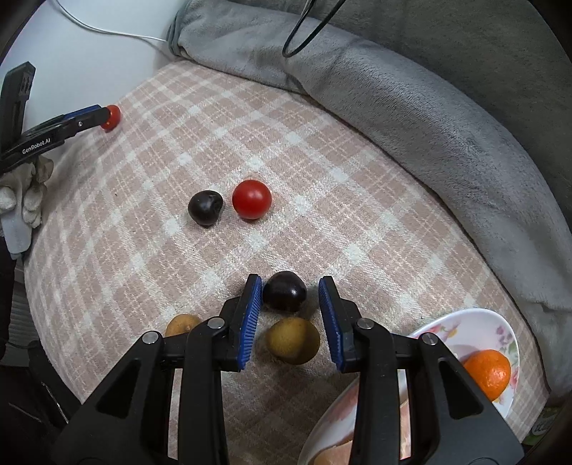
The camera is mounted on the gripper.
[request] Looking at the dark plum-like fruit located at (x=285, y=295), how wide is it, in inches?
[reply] 1 inch.
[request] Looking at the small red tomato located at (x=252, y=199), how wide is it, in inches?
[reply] 1 inch.
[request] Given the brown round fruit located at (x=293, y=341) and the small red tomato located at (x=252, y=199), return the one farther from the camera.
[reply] The small red tomato.
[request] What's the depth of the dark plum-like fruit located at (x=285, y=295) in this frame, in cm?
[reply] 11 centimeters.
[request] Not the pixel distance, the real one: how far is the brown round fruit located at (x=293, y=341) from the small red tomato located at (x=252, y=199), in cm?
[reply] 8 centimeters.
